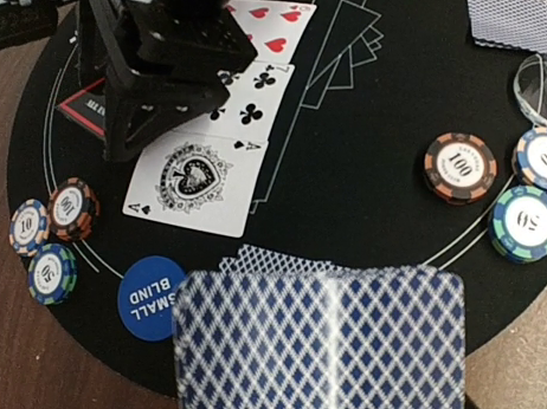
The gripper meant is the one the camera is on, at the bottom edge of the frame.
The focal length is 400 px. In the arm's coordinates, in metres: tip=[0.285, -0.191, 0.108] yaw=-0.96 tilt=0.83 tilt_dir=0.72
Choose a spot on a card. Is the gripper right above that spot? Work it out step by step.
Card: at (193, 181)
Going straight down, the gripper lands at: (337, 402)
Offset right in the picture ≈ -0.097 m
Offset up in the picture ≈ 0.107 m
Picture right, in the arm's axes = (cos(yaw), sin(yaw)) = (cos(-0.96), sin(-0.96)) = (0.574, -0.819)
Picture up, in the arm's axes = (-sin(yaw), cos(yaw)) = (0.819, 0.574)
Move = offset right × picture right + offset up × picture up = -0.097 × (0.574, -0.819) + 0.107 × (0.819, 0.574) = (0.032, 0.141) m
New position = tip + move = (0.285, -0.191) + (0.032, 0.141) = (0.317, -0.050) m
Distance to move = √(0.032² + 0.141²) = 0.145 m
Lined up (within 0.02 m)? 0.145 ≥ 0.02, so no
